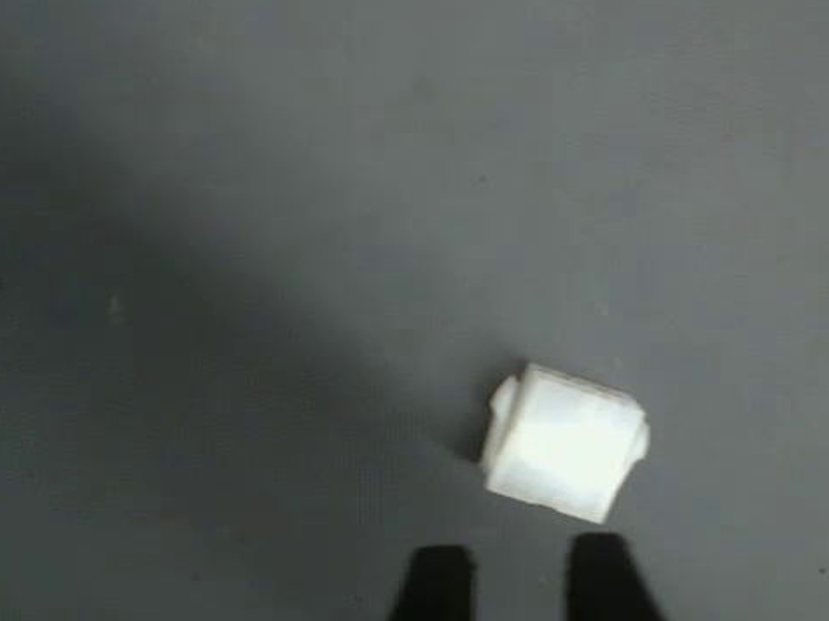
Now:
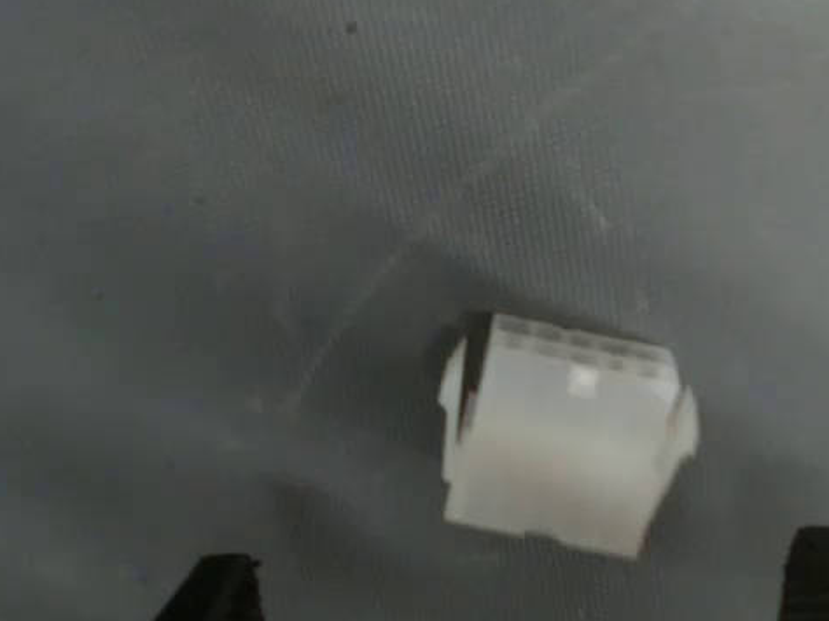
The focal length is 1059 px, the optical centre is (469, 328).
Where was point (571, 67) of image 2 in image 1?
[601, 214]
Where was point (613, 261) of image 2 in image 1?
[605, 334]
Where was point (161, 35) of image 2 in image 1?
[362, 160]
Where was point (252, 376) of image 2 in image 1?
[360, 388]
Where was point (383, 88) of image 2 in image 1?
[490, 211]
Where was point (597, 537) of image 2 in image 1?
[580, 511]
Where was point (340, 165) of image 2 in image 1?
[452, 254]
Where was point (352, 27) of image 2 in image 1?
[479, 172]
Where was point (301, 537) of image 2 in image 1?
[363, 510]
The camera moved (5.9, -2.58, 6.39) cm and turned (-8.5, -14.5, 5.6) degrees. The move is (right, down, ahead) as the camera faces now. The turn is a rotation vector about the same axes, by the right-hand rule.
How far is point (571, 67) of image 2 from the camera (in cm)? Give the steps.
In image 1: (601, 214)
Lens distortion: small
With the camera's turn undone = (601, 214) rotated by (8.5, 14.5, -5.6) degrees = (875, 10)
Shift in x = 875 - 571 = 304 px
Pixels from centre = 875 - 469 = 406 px
Depth = (focal length × move right - pixels from centre × move ahead) / shift = (1059 × 5.9 - 406 × 6.39) / 304 = (6248.1 - 2594.34) / 304 = 3653.76 / 304 = 12.0 cm
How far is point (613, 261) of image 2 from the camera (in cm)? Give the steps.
In image 1: (605, 334)
Lens distortion: small
With the camera's turn undone = (605, 334) rotated by (8.5, 14.5, -5.6) degrees = (888, 142)
Shift in x = 888 - 613 = 275 px
Pixels from centre = 888 - 469 = 419 px
Depth = (focal length × move right - pixels from centre × move ahead) / shift = (1059 × 5.9 - 419 × 6.39) / 275 = (6248.1 - 2677.41) / 275 = 3570.69 / 275 = 13.0 cm
